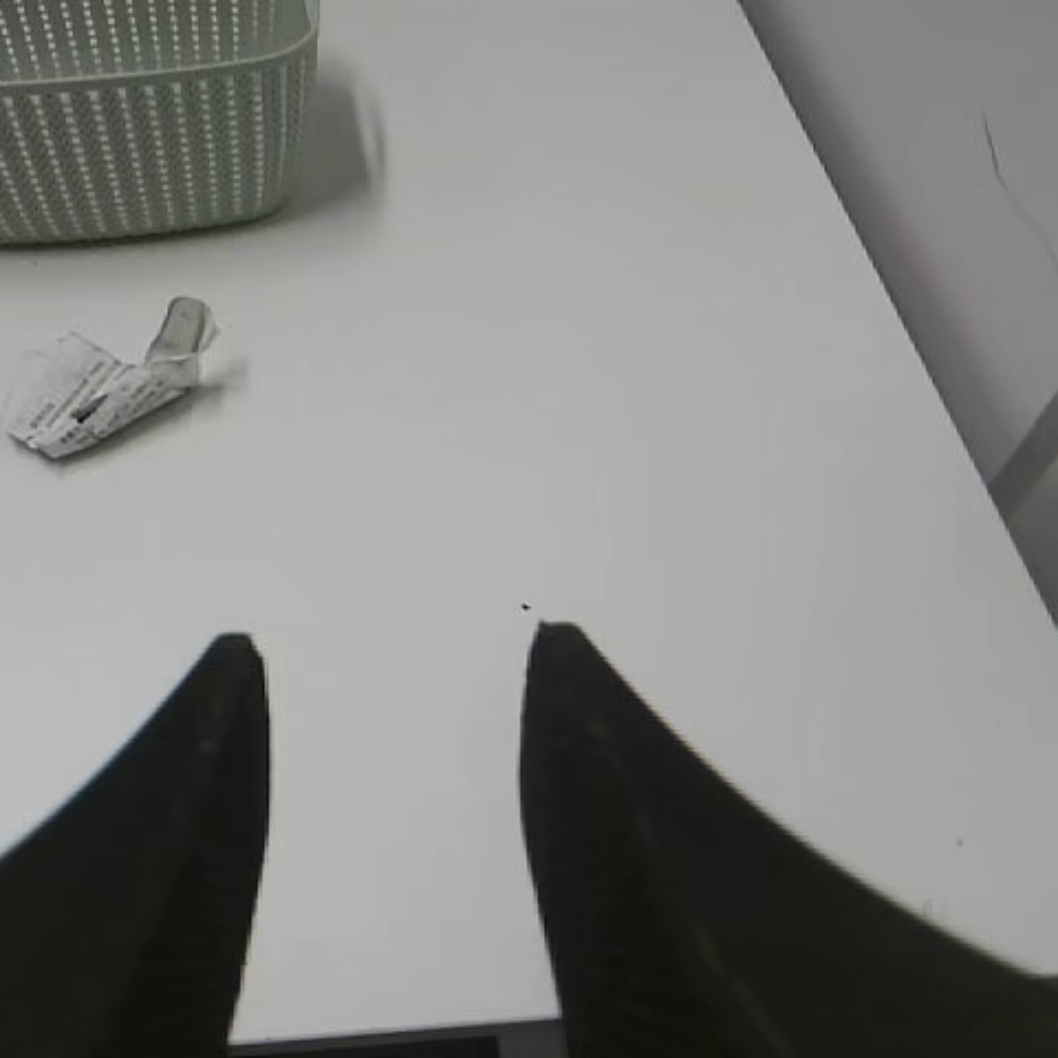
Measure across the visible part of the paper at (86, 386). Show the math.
Actual size ≈ 9.5 cm
Edges: (7, 431), (213, 315)
Apparent size = √((213 − 7)² + (431 − 315)²) = 236 px
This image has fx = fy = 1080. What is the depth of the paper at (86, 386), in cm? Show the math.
Distance from the camera = focal length × actual size / apparent size = 1080 × 9.5 / 236 = 43.5 cm
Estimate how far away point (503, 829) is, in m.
0.340
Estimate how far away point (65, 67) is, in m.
0.576
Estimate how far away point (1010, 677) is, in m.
0.376
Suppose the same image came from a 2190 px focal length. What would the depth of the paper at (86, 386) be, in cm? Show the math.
Distance from the camera = focal length × actual size / apparent size = 2190 × 9.5 / 236 = 88.2 cm
